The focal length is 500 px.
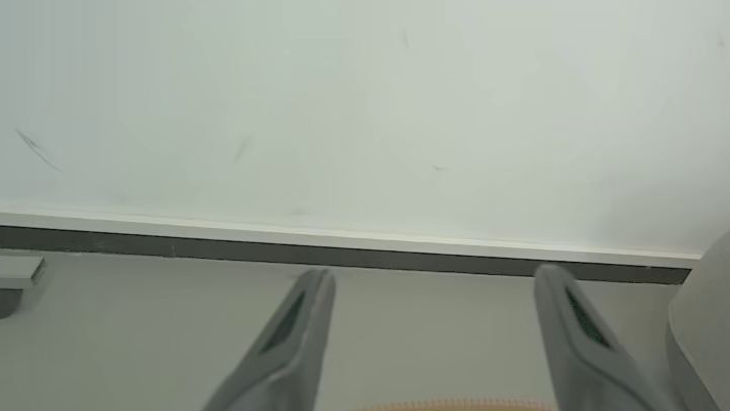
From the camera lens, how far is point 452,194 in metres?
0.769

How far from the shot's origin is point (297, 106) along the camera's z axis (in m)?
0.688

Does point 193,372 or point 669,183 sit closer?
point 193,372

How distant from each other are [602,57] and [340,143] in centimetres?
37.7

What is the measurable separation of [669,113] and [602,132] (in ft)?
0.333

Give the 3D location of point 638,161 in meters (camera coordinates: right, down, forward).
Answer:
(0.428, -0.071, 0.742)

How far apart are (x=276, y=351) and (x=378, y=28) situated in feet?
1.971

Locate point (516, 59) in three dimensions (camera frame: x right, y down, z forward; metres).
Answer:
(0.202, -0.193, 0.656)

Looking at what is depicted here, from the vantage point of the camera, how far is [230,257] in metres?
0.819

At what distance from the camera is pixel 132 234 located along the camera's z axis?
78.5 cm

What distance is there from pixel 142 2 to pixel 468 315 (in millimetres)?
604

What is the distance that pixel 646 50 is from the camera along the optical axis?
2.127 feet

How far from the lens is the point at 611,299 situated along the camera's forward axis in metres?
0.825

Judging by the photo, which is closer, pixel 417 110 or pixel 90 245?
pixel 417 110

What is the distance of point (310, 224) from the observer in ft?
2.599

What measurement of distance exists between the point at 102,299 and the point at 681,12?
2.876ft

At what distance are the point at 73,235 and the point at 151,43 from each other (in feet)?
1.073

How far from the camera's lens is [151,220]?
77.5 cm

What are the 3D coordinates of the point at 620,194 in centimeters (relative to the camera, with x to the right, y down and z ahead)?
(41.7, -1.9, 77.5)

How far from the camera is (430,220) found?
2.604 ft
